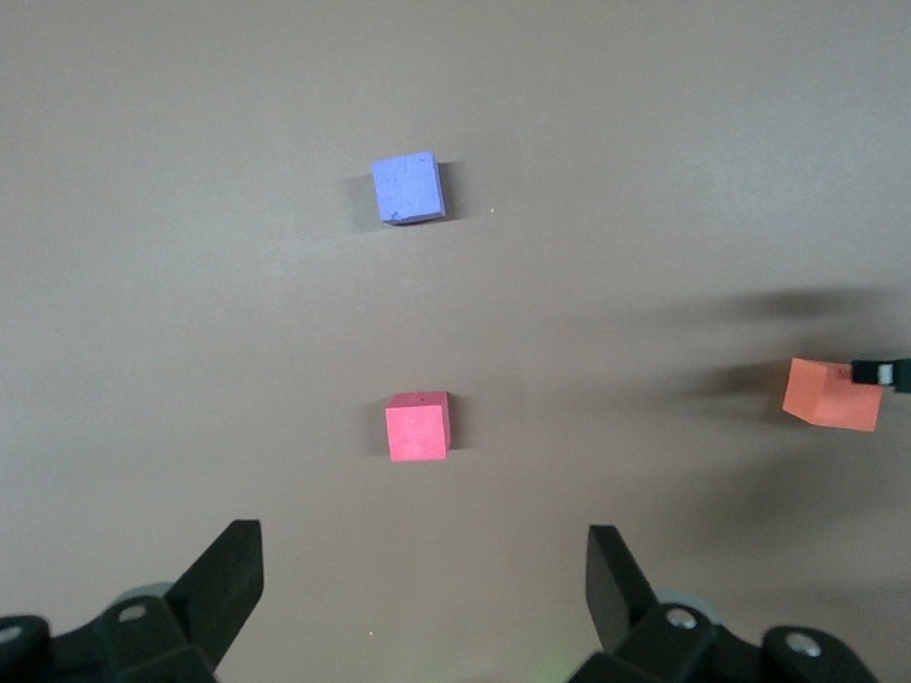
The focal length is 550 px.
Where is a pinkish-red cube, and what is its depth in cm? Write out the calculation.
Position in the image: (416, 426)
Edges: (416, 393), (419, 460)
Span in pixels = √((419 - 416)² + (460 - 393)²) = 67 px
Actual span ≈ 7.1 cm
Distance = focal length · actual span / span in pixels = 550 · 7.1 / 67 = 58.3 cm
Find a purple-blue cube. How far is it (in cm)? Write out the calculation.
Position in the image: (407, 188)
Edges: (374, 194), (442, 184)
Span in pixels = √((442 - 374)² + (194 - 184)²) = 69 px
Actual span ≈ 6.7 cm
Distance = focal length · actual span / span in pixels = 550 · 6.7 / 69 = 53.4 cm
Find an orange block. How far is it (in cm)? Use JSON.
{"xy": [831, 393], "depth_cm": 54.6}
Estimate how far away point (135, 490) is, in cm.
66.6
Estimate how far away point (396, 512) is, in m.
0.653
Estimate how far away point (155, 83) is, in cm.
59.1
